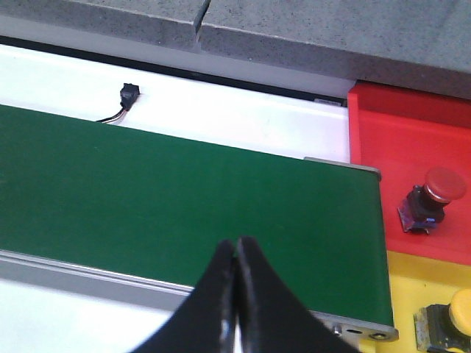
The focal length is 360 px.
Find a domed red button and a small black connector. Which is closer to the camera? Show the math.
Domed red button: at (445, 185), depth ≈ 35.2 cm
Small black connector: at (129, 92), depth ≈ 49.2 cm
Compare the depths: 35.2 < 49.2
Closer to the camera: domed red button
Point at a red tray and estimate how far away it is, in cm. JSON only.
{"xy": [406, 132], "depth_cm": 50.5}
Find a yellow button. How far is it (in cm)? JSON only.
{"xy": [460, 305], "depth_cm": 28.3}
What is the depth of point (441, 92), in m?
0.470
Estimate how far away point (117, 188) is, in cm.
32.8
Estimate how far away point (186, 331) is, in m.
0.066
